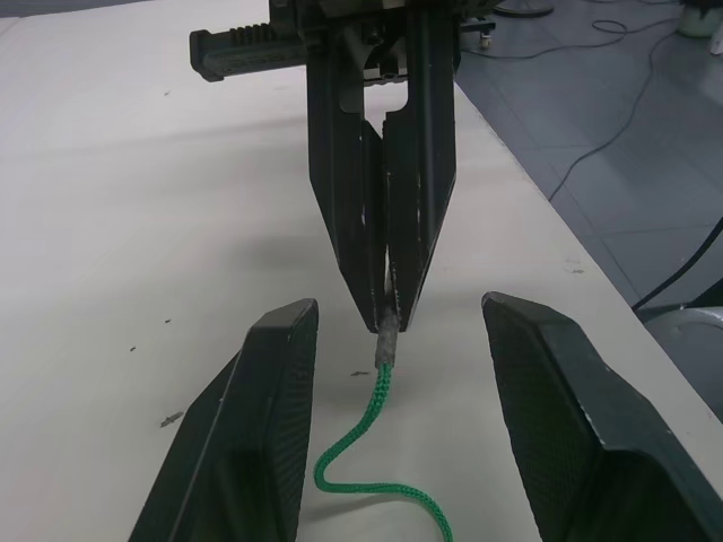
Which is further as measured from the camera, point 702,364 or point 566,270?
point 702,364

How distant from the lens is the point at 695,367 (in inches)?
11.17

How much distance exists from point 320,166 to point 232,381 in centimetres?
6.1

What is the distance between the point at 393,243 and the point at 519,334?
1.41 inches

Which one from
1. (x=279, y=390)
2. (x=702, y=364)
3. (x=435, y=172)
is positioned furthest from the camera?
(x=702, y=364)

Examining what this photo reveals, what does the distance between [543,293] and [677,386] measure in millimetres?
52

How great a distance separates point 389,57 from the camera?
0.122 metres

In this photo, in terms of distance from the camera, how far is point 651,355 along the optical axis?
151 millimetres

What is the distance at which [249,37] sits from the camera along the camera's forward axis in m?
0.133

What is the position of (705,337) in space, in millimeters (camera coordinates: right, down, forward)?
(230, 45, 293)

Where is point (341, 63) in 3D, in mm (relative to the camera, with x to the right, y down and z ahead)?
(-5, -53, 114)

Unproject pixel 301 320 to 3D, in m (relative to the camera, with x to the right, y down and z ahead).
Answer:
(-0.010, 0.009, 0.077)

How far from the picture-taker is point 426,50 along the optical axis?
0.102 meters

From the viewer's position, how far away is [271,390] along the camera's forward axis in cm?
6.3

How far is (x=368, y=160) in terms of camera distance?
10.3cm

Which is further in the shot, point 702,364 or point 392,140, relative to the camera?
point 702,364

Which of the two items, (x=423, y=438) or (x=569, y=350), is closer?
(x=569, y=350)

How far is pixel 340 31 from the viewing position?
0.110 meters

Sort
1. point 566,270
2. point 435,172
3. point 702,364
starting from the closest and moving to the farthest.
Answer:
point 435,172 < point 566,270 < point 702,364

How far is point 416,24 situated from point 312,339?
7.6cm

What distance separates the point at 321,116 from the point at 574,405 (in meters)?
0.086

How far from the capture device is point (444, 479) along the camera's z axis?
0.120m

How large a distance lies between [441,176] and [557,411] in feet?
0.180
